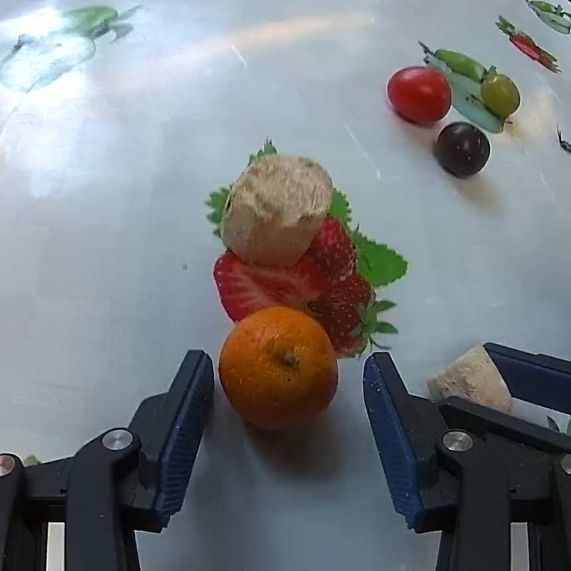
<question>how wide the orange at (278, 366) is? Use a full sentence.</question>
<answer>The orange at (278, 366) is approximately 3.3 cm in width.</answer>
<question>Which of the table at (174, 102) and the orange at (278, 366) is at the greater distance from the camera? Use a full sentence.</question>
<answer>Comparing how far the table at (174, 102) and the orange at (278, 366) are from the camera, the farther is the table.</answer>
